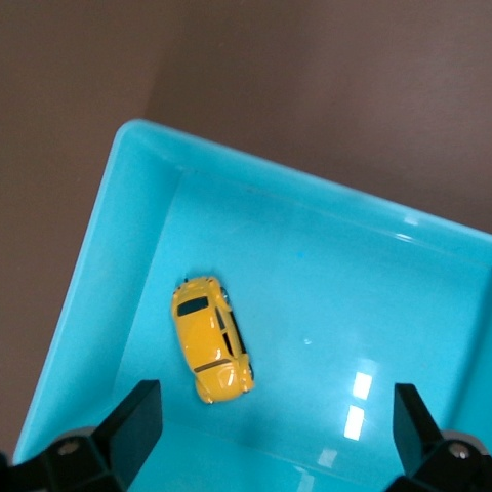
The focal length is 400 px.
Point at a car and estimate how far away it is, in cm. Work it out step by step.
Pixel: (213, 354)
Opposite edges: (189, 280), (231, 399)
Apparent span = sqrt((231 - 189)**2 + (399 - 280)**2) = 126 px
Real span ~ 10.3 cm
Distance from the camera = focal length * real span / apparent span = 400 * 10.3 / 126 = 32.7 cm
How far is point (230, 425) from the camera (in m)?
0.34
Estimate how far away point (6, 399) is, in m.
0.35
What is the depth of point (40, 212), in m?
0.34
